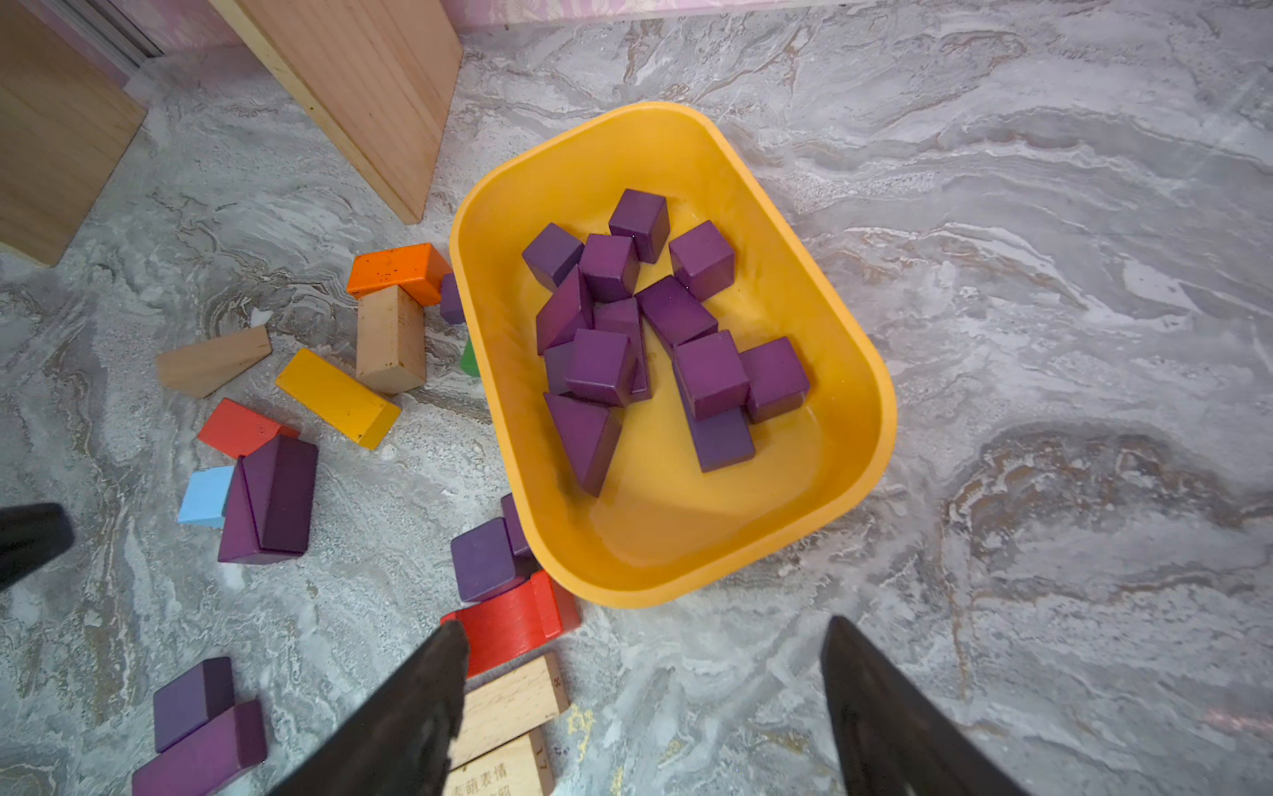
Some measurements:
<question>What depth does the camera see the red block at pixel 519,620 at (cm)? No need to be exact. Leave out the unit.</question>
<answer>22</answer>
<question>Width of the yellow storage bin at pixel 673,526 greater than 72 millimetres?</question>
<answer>Yep</answer>
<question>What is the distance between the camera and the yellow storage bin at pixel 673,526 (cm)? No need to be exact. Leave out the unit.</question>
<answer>24</answer>
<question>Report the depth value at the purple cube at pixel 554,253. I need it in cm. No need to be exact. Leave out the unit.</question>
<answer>28</answer>
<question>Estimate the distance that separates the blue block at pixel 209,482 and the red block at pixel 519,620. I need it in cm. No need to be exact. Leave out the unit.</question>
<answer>21</answer>
